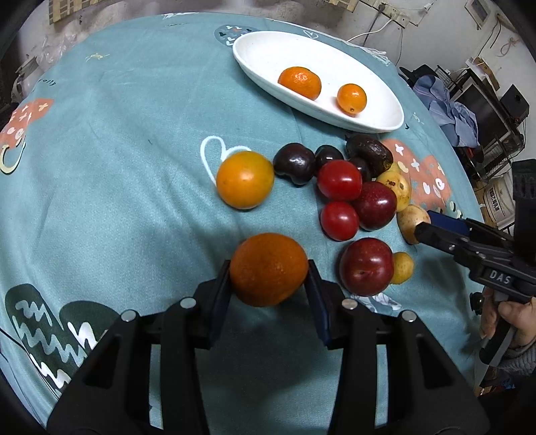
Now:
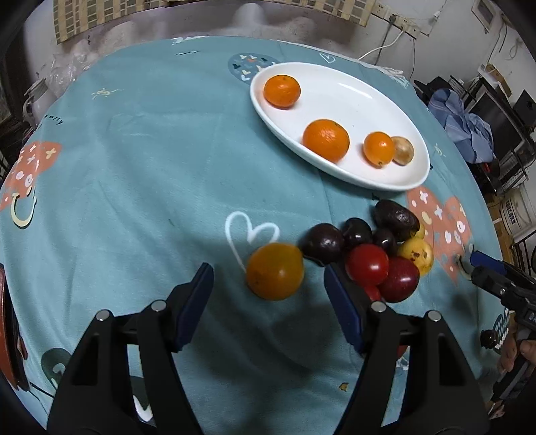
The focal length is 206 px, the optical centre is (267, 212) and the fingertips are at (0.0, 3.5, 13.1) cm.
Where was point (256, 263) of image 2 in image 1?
[223, 170]
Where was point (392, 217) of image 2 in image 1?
[364, 146]
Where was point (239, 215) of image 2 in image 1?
[214, 139]
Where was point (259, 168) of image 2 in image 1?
[236, 105]
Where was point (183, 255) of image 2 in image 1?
[156, 166]
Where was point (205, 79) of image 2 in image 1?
[192, 42]
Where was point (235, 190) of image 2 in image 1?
[211, 121]
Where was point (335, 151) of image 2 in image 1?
[307, 90]
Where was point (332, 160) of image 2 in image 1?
[304, 95]
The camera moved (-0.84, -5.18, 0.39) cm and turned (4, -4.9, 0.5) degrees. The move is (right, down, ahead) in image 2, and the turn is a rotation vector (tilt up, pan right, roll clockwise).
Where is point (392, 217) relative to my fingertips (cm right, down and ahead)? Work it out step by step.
In image 1: (364, 146)
Lens distortion: too large to triangulate
Depth by eye ≈ 15.4 cm
Right of the camera ≈ 10.8 cm
Down from the camera ≈ 0.4 cm
From the fingertips = (right, down, depth) - fingertips = (10.8, 0.4, 15.4) - (0.0, 3.5, 13.1) = (10.8, -3.1, 2.3) cm
Would closing now pinch that exact spot? no
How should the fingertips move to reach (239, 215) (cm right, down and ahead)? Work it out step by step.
In image 1: (214, 139)
Lens distortion: too large to triangulate
Depth by eye ≈ 16.3 cm
Right of the camera = (x - centre x) × depth / focal length = (239 - 267) × 16.3 / 206 = -2.2 cm
Down from the camera = (y - centre y) × depth / focal length = (215 - 212) × 16.3 / 206 = 0.2 cm
From the fingertips = (right, down, depth) - fingertips = (-2.2, 0.2, 16.3) - (0.0, 3.5, 13.1) = (-2.2, -3.3, 3.2) cm
Would closing now pinch that exact spot? no
